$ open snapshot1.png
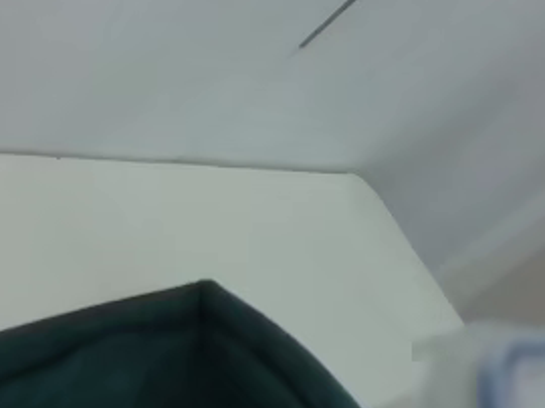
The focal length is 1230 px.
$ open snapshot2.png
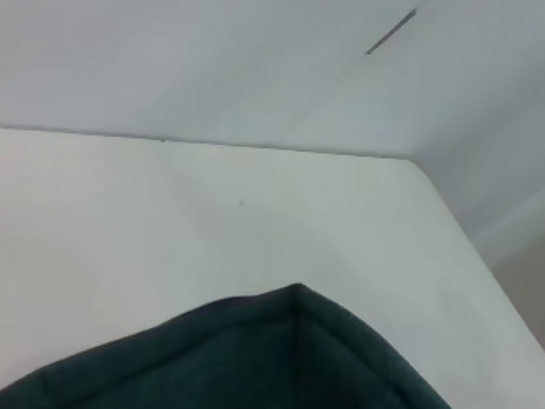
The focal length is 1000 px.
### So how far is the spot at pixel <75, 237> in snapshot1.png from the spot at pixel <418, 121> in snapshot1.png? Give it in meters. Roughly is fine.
0.37 m.

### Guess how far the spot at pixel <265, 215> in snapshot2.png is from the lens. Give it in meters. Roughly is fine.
0.65 m.

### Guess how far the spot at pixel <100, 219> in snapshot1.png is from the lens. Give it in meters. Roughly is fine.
0.61 m.

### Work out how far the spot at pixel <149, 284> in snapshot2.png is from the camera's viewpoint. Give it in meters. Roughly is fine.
0.52 m.

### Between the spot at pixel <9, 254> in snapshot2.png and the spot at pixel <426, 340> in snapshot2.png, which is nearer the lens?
The spot at pixel <9, 254> in snapshot2.png.

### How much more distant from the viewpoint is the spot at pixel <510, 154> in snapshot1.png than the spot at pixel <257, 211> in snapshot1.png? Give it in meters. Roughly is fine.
0.33 m.

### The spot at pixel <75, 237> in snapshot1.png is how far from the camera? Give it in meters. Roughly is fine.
0.59 m.

